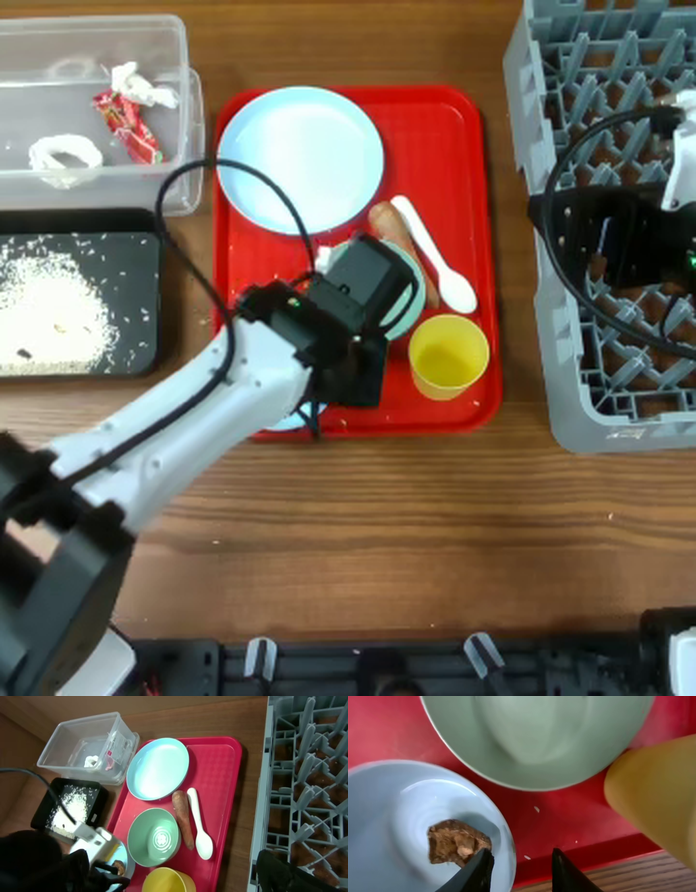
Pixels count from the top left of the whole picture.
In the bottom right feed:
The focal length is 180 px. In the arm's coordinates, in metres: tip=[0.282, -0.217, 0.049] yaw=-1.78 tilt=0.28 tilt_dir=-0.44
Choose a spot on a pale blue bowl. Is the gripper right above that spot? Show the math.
Pale blue bowl: pixel (396, 805)
Where the gripper would land: (516, 821)
Gap right in the image ≈ -0.086 m
Gap up in the image ≈ 0.020 m
Image right, in the arm's axes = (cos(yaw), sin(yaw)) = (cos(-1.78), sin(-1.78)) = (-0.208, -0.978)
Image up, in the arm's axes = (-sin(yaw), cos(yaw)) = (0.978, -0.208)
Move = gap right * image right + gap up * image up = -0.086 * (-0.208, -0.978) + 0.020 * (0.978, -0.208) = (0.037, 0.080) m
Goal = tip + move = (0.282, -0.217) + (0.037, 0.080) = (0.319, -0.137) m
Length of the move = sqrt(0.037^2 + 0.080^2) = 0.088 m
Lined up (within 0.02 m)? 0.088 >= 0.02, so no
